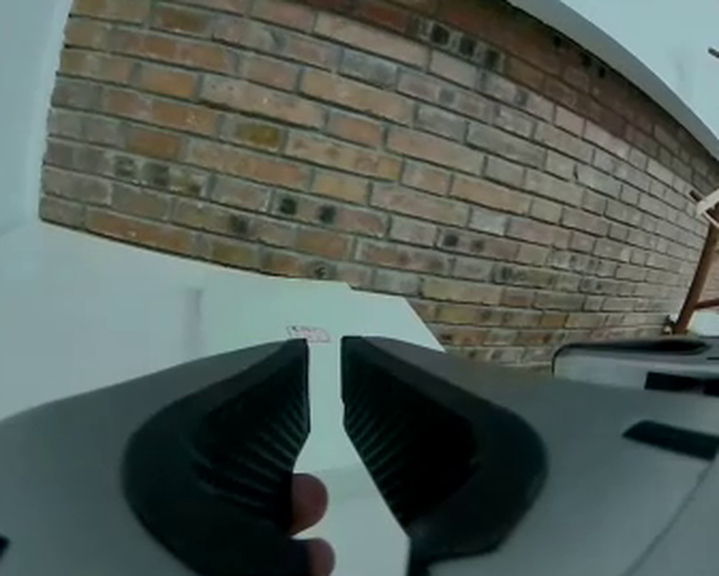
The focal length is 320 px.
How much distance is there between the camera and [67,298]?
0.365 meters

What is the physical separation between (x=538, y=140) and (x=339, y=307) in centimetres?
61.0

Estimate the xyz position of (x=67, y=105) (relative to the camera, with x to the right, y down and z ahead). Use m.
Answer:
(-0.532, -0.293, 0.379)

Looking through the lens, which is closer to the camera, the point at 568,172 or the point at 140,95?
the point at 140,95

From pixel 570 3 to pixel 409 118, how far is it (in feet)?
1.295

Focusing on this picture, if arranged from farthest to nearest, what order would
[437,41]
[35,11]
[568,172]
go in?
1. [568,172]
2. [437,41]
3. [35,11]

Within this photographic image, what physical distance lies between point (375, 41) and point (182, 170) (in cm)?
43.6

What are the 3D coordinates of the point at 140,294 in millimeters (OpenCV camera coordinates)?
(-339, 28, 451)

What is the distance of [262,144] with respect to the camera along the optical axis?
0.514 meters

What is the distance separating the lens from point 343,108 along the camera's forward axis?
0.524 meters

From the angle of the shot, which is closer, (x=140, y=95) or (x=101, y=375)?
(x=101, y=375)

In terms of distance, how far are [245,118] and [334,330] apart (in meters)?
0.388

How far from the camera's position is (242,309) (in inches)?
15.52

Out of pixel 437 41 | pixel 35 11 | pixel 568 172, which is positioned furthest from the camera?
pixel 568 172

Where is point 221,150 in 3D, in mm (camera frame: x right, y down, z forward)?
(-245, -234, 500)

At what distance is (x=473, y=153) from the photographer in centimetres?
63.6

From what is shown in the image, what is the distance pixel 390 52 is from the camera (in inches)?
19.58

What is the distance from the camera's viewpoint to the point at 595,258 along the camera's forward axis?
2.939 feet

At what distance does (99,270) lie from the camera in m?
0.445

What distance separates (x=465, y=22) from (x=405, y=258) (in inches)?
20.27

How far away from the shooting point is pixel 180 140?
471mm

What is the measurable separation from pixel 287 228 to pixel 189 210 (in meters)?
0.189

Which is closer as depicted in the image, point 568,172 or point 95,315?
point 95,315
